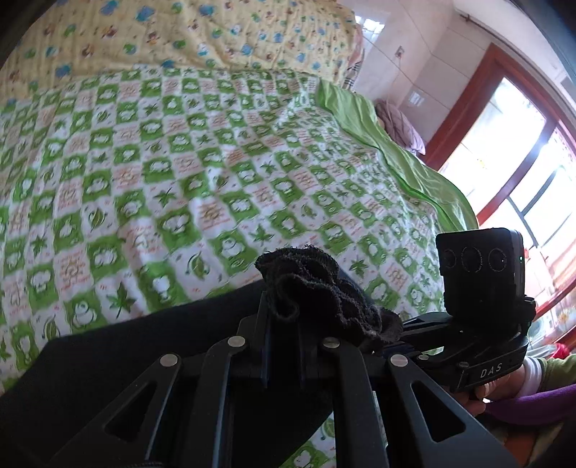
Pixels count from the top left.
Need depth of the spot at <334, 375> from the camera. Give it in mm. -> 64 millimeters
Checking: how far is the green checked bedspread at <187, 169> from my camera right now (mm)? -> 255 millimeters
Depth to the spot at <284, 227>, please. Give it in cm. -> 26.2 centimeters
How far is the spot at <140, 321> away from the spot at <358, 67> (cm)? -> 102.9 centimeters
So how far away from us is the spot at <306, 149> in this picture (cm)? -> 38.1 centimeters
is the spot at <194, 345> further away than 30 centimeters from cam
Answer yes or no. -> no
